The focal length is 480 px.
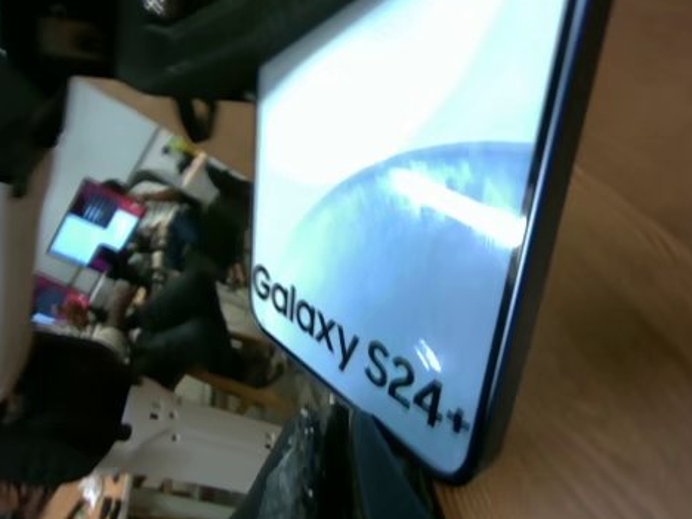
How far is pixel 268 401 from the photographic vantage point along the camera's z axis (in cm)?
207.5

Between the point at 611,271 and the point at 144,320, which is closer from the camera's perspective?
the point at 611,271

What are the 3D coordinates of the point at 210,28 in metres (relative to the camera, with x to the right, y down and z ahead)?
(-0.029, -0.049, 0.102)

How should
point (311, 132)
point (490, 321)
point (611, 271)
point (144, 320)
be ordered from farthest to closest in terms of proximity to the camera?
point (144, 320), point (611, 271), point (311, 132), point (490, 321)

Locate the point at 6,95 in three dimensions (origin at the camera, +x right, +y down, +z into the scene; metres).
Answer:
(-0.143, -0.069, 0.200)

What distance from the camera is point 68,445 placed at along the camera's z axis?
336 millimetres

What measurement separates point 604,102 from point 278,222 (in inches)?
24.58

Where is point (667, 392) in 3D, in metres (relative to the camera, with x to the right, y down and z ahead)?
(0.273, 0.113, 0.403)

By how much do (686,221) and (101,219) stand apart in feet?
9.11

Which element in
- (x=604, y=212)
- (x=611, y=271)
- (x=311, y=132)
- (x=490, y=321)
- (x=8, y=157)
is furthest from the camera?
(x=604, y=212)

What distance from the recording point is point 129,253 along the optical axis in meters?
2.64

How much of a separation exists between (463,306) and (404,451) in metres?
0.03

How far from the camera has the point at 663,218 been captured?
0.47m

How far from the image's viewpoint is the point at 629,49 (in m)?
0.60

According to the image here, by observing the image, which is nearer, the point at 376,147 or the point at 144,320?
the point at 376,147

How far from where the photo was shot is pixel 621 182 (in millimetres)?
527

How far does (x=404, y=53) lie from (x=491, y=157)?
24 millimetres

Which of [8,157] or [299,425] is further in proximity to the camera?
[8,157]

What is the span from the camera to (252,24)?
96 millimetres

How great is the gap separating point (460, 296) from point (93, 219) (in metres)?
2.93

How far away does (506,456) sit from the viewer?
0.49 metres

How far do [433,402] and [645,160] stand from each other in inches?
21.77

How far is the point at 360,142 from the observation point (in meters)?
0.09
